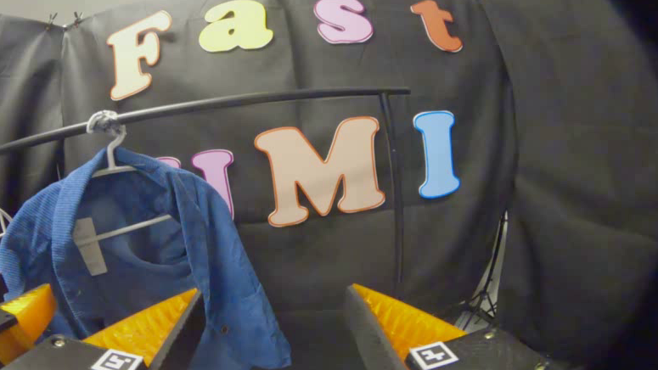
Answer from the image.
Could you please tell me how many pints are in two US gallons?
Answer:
There are 16 US pints in two US gallons.
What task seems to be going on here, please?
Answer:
Possibly hanging up or handling a garment.
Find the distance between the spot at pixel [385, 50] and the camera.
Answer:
The camera is 76.9 centimetres from the spot at pixel [385, 50].
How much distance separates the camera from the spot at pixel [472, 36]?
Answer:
The spot at pixel [472, 36] sits about 82.0 centimetres away.
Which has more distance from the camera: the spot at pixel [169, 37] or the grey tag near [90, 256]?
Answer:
The spot at pixel [169, 37], it's more distant.
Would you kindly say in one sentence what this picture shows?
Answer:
It shows a gripper's view of a blue garment on a hanger, with colourful letters on a black backdrop behind it.
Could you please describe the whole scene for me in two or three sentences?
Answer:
A blue garment hangs on a white hanger from a black rail at the left, in front of a dark fabric backdrop. Large colourful letters are fixed to the backdrop, with "Fast" on the upper row and a partly hidden word ending in "MI" below. Black and orange gripper fingers with black-and-white square markers show along the bottom edge.
